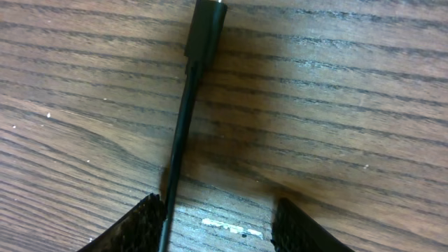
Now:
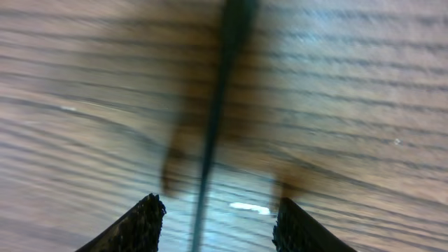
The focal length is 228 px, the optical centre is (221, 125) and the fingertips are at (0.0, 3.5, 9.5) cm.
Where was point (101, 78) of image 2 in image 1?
[79, 88]
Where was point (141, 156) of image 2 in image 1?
[115, 166]
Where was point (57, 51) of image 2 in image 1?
[37, 60]
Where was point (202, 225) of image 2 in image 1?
[170, 237]
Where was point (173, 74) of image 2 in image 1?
[151, 88]
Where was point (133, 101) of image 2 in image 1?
[109, 112]
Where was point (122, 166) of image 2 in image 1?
[97, 175]
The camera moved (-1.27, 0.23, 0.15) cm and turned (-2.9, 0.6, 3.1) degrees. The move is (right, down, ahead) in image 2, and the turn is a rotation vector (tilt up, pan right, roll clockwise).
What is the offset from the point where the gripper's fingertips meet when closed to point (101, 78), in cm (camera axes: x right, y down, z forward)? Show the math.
Same point in image 1: (79, 88)
Lens distortion: small
With the camera's turn undone = (79, 88) rotated by (2.9, -0.6, -3.1) degrees = (72, 84)
Parallax in x = 72 - 101 = -29 px
Pixels from centre = 72 - 221 = -149 px
Depth = (focal length * move right - pixels from centre * move ahead) / parallax = (228 * (-1.27) - (-149) * 0.15) / (-29) = (-289.56 - (-22.35)) / (-29) = -267.21 / (-29) = 9.2 cm
Right of the camera = (x - centre x) * depth / focal length = (101 - 221) * 9.2 / 228 = -4.8 cm
Down from the camera = (y - centre y) * depth / focal length = (78 - 125) * 9.2 / 228 = -1.9 cm
Offset = (right, down, depth) - fingertips = (-4.8, -1.9, 9.2) - (0.0, 3.5, 9.5) = (-4.8, -5.4, -0.3) cm
Between the fingers? no
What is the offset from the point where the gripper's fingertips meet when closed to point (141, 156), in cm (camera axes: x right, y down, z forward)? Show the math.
Same point in image 1: (115, 166)
Lens distortion: small
With the camera's turn undone = (115, 166) rotated by (2.9, -0.6, -3.1) degrees = (115, 160)
Parallax in x = 115 - 141 = -26 px
Pixels from centre = 115 - 221 = -106 px
Depth = (focal length * move right - pixels from centre * move ahead) / parallax = (228 * (-1.27) - (-106) * 0.15) / (-26) = (-289.56 - (-15.9)) / (-26) = -273.66 / (-26) = 10.5 cm
Right of the camera = (x - centre x) * depth / focal length = (141 - 221) * 10.5 / 228 = -3.7 cm
Down from the camera = (y - centre y) * depth / focal length = (156 - 125) * 10.5 / 228 = 1.4 cm
Offset = (right, down, depth) - fingertips = (-3.7, 1.4, 10.5) - (0.0, 3.5, 9.5) = (-3.7, -2.1, 1.0) cm
Between the fingers? no
